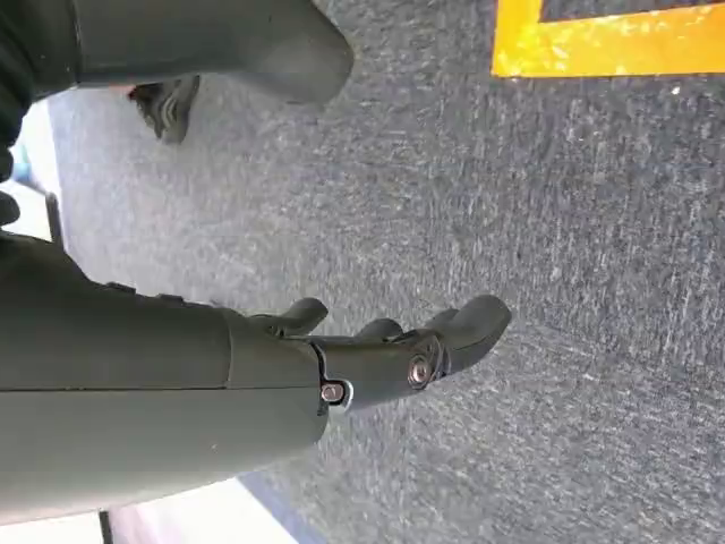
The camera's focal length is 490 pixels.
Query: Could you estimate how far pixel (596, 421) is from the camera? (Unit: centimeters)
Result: Approximately 65.7 centimeters.
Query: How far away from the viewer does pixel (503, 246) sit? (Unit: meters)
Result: It's roughly 0.716 meters from the lens.
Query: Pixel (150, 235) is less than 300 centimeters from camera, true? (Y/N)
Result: Y
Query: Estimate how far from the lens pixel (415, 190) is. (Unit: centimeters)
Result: The depth is 82.1 centimeters.
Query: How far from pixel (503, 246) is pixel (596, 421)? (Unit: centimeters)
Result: approx 27.2 centimeters
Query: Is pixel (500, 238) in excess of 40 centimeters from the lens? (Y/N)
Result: Y
